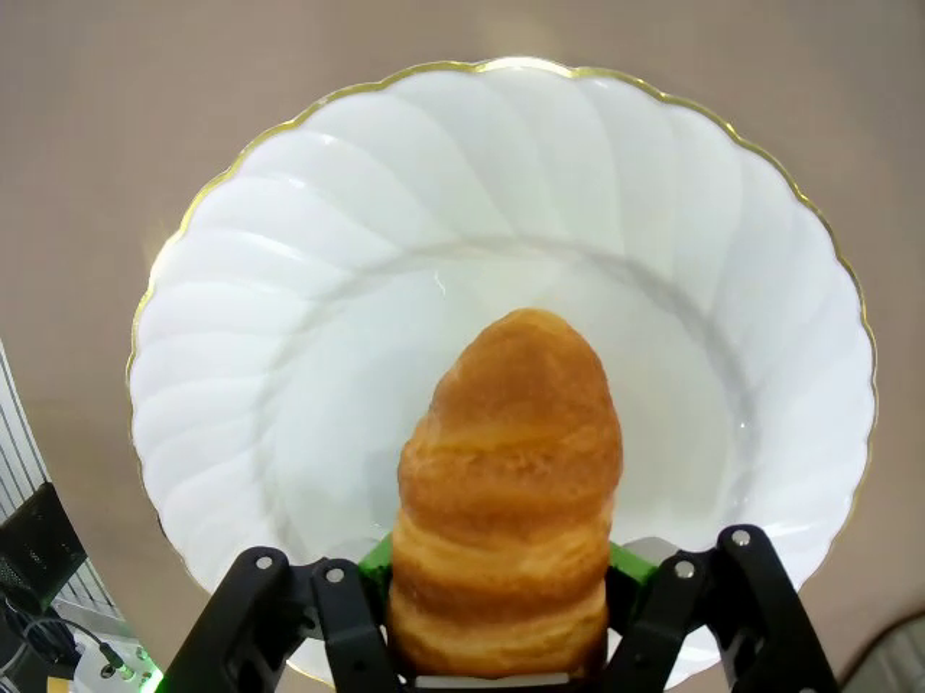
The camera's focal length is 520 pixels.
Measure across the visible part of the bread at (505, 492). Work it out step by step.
True span ≈ 4.2 cm
Edge pixels: (399, 482), (613, 503)
Apparent span = sqrt((613 - 399)^2 + (503 - 482)^2) = 215 px
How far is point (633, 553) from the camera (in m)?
0.107
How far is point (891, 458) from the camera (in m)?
0.131
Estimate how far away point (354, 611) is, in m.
0.086
